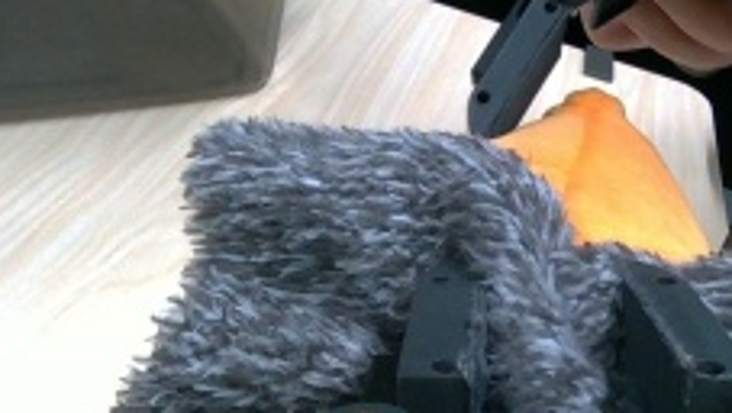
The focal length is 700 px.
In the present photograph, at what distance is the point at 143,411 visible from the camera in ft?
0.325

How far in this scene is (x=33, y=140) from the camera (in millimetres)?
330

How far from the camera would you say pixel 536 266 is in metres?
0.099

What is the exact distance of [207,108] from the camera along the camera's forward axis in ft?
1.209

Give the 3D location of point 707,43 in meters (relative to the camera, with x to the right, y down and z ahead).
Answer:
(0.102, -0.049, 0.200)

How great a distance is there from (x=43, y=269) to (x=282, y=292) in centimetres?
19.5

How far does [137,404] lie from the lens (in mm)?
100

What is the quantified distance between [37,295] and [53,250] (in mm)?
23

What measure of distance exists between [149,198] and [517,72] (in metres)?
0.194

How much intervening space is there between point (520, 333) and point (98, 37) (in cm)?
28.5

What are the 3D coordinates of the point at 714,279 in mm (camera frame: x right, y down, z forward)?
(52, 11, 98)

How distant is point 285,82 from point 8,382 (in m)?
0.216

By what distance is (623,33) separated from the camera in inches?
8.42

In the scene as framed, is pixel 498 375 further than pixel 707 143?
No

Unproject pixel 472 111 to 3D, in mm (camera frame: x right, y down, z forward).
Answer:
(25, -22, 161)

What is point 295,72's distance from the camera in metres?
0.409

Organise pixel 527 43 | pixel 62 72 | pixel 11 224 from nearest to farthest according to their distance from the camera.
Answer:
1. pixel 527 43
2. pixel 11 224
3. pixel 62 72

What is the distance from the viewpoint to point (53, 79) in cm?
33.2

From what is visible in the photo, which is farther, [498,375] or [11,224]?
[11,224]

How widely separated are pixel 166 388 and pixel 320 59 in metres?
0.344

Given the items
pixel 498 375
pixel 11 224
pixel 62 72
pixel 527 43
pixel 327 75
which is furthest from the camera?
pixel 327 75

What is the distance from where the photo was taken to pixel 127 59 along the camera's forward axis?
1.116 feet

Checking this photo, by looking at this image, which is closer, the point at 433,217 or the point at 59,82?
the point at 433,217
